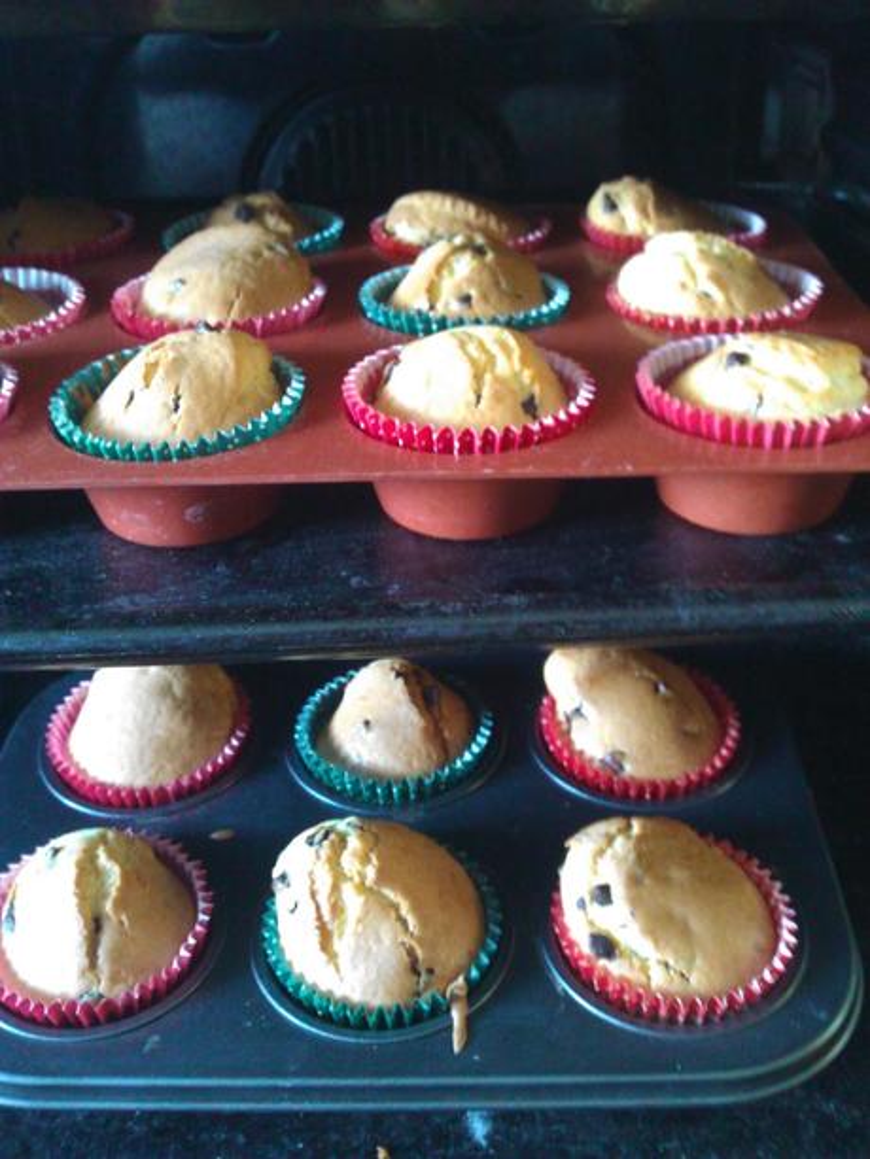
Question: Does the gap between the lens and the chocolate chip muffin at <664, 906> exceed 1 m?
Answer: No.

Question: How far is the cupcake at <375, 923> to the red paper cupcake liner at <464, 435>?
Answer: ~0.149 m.

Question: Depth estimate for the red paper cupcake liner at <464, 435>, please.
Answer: ~0.491 m.

